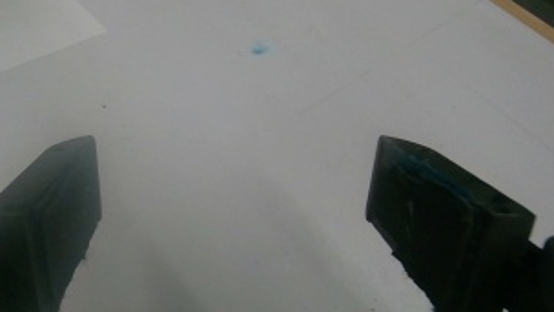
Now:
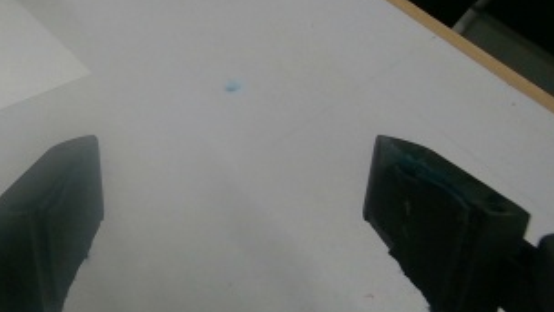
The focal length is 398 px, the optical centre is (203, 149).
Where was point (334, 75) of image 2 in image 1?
[370, 39]
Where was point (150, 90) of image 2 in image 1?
[170, 51]
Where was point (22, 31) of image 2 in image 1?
out of view
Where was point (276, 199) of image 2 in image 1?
[305, 171]
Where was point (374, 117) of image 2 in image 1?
[414, 85]
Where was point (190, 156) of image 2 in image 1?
[213, 122]
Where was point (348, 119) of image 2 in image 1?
[386, 86]
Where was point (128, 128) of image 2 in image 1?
[146, 91]
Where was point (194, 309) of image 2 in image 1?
[215, 287]
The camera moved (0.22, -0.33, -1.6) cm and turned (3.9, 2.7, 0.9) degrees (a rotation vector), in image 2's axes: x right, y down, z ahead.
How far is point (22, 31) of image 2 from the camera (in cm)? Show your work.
Match in image 1: out of view, so can't triangulate
Depth: about 22.8 cm
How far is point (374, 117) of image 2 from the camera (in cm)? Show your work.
Match in image 1: (414, 85)
Lens distortion: small
Corrected for the turn = (414, 85) rotated by (-3.9, -2.7, -0.9) degrees = (388, 111)
Disparity in x = 388 - 374 = 14 px
Pixels from centre = 388 - 203 = 185 px
Depth = (focal length * move right - pixels from centre * move ahead) / disparity = (398 * 0.22 - 185 * (-1.6)) / 14 = (87.56 - (-296)) / 14 = 383.56 / 14 = 27.4 cm
